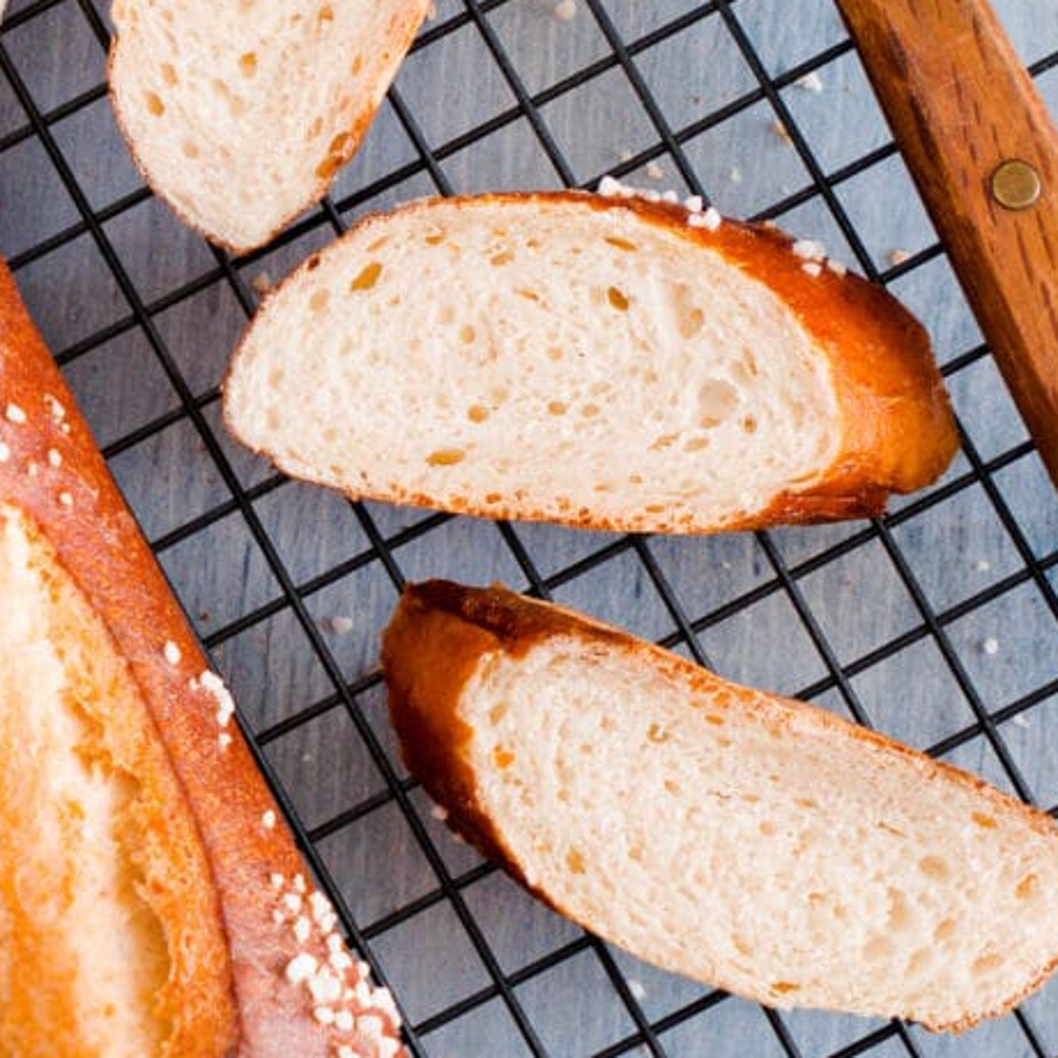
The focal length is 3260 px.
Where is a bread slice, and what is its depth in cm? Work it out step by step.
Position in the image: (592, 369)
Opposite edges: (244, 348), (944, 399)
Apparent size = sqrt((944 - 244)^2 + (399 - 348)^2) = 702 px
Real size ≈ 10.5 cm
Distance from the camera = focal length * real size / apparent size = 3260 * 10.5 / 702 = 48.8 cm
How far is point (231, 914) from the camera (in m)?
0.46
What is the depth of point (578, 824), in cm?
49.2
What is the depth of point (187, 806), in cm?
46.0
